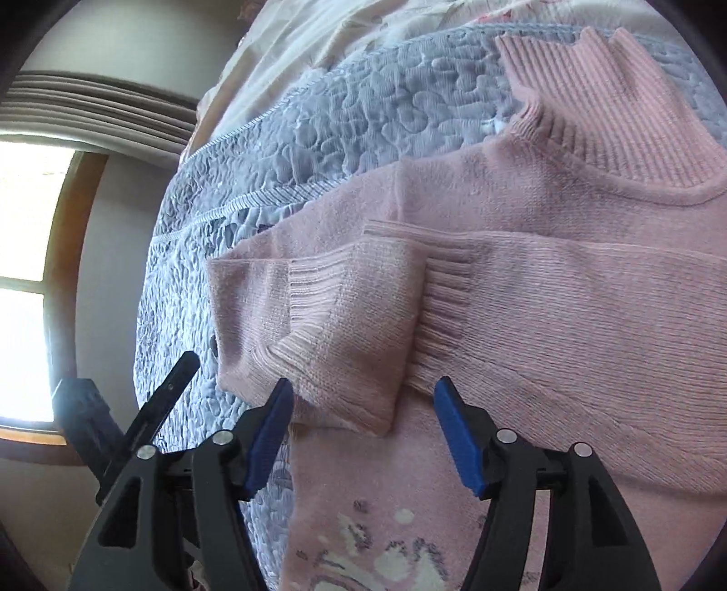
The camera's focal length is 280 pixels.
Question: Please tell me the depth of the point at (454,436) as seen from the camera.
Answer: About 8.9 centimetres from the camera.

Question: Please tell me the depth of the point at (389,480) as seen from the camera.
Answer: About 15.4 centimetres from the camera.

Question: Please tell me the depth of the point at (241,432) as seen from the camera.
Answer: About 8.0 centimetres from the camera.

Question: Please tell me the depth of the point at (266,258) as seen from the camera.
Answer: About 24.0 centimetres from the camera.

Question: Please tell me the depth of the point at (504,230) as seen from the camera.
Answer: About 13.8 centimetres from the camera.

Question: Please tell me the depth of the point at (529,390) as seen from the camera.
Answer: About 11.9 centimetres from the camera.

